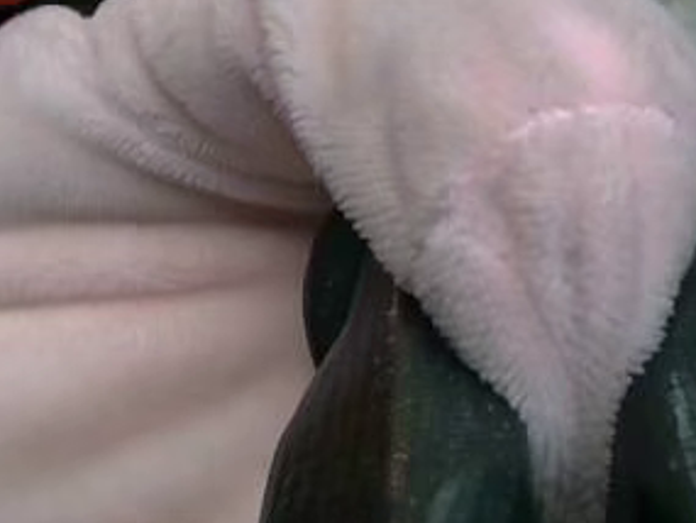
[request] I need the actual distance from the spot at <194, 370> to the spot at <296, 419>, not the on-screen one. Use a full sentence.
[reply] The Euclidean distance from the spot at <194, 370> to the spot at <296, 419> measures 4.3 centimetres.
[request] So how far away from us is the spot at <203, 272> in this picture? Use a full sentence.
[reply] The scene depth at the spot at <203, 272> is 11.2 centimetres.
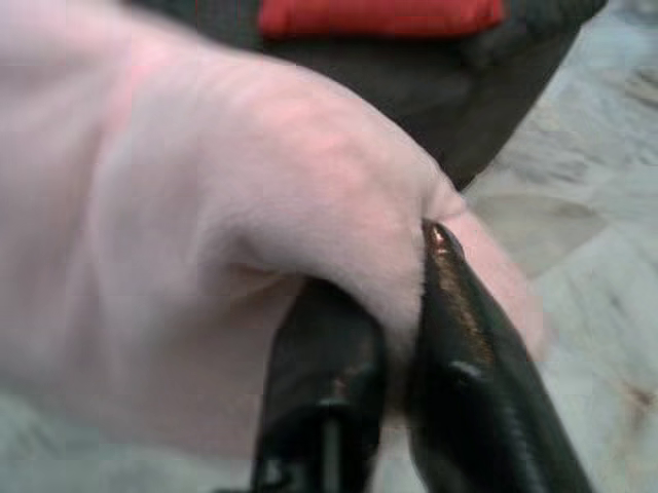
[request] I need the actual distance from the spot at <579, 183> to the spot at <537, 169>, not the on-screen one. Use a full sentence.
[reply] The Euclidean distance from the spot at <579, 183> to the spot at <537, 169> measures 11.7 centimetres.
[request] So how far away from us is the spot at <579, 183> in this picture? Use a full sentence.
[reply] The scene depth at the spot at <579, 183> is 115.2 centimetres.
